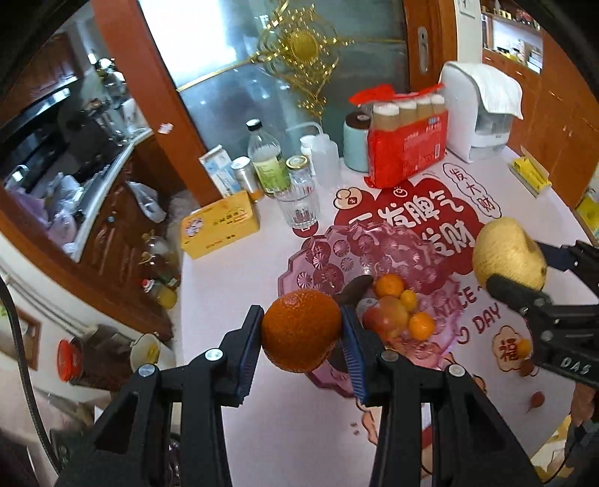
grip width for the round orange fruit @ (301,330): 3.8 centimetres
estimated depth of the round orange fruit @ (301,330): 10.3 centimetres
